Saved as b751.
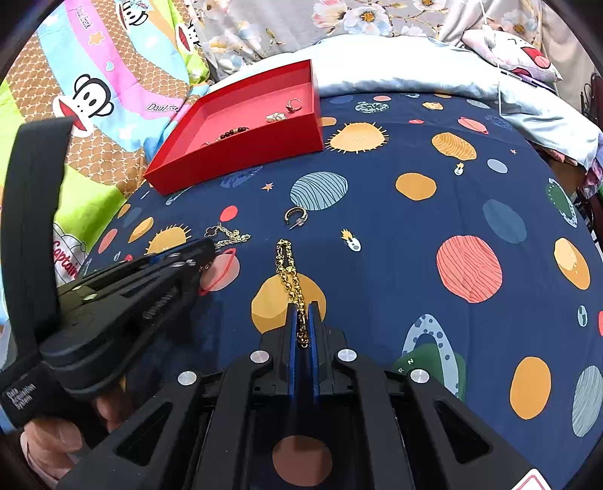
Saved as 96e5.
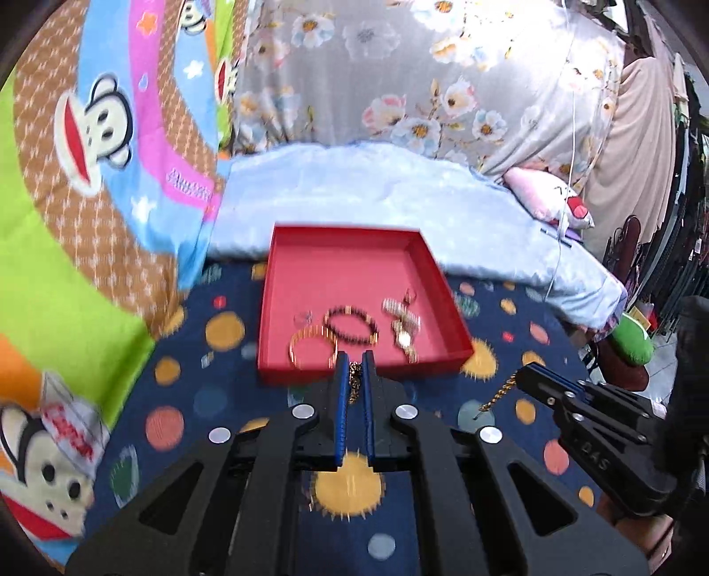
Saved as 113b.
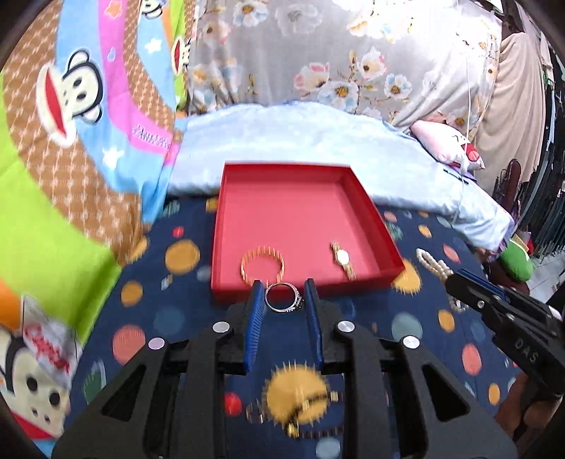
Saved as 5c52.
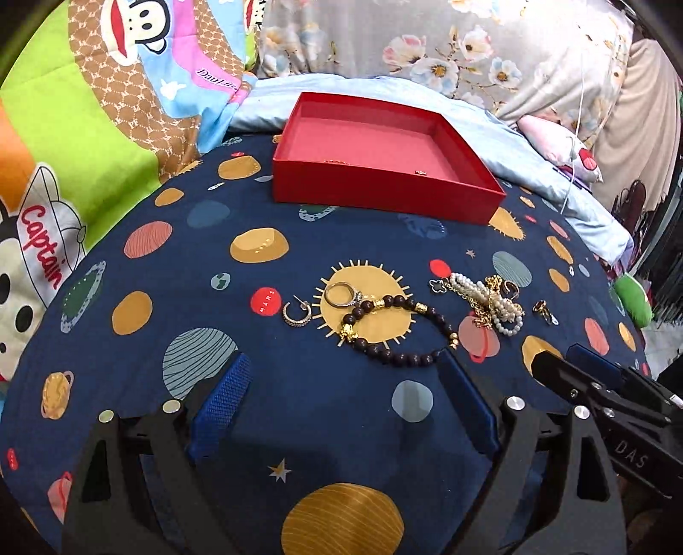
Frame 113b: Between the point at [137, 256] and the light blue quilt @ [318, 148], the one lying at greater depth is the light blue quilt @ [318, 148].
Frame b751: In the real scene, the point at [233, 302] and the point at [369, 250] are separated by 4 in, point to point.
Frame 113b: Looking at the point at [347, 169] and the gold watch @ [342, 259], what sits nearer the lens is the gold watch @ [342, 259].
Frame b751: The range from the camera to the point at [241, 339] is 5 in.
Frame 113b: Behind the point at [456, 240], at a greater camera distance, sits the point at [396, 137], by 23 in.
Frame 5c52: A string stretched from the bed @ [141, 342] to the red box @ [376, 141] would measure 15 in.
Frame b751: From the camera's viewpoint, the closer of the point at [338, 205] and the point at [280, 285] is the point at [280, 285].
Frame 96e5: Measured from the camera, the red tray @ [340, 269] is 17 in away.
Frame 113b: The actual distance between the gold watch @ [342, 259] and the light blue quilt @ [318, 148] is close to 17 in.
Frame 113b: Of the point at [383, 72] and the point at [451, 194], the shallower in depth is the point at [451, 194].
